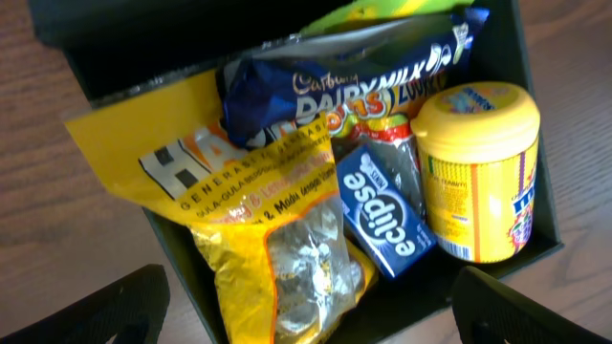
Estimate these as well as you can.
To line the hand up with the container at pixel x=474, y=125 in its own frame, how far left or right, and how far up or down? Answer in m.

Aligning the claw with the container at pixel x=474, y=125 in the gripper's frame takes 0.077 m to the right and 0.029 m up.

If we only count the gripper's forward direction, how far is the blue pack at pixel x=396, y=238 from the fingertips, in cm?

It's 7.4 cm.

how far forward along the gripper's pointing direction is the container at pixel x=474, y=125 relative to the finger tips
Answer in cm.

About 6.6 cm along the axis.

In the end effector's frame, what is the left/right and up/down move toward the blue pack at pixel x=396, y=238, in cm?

The gripper should go 5.2 cm to the right and 4.1 cm down.

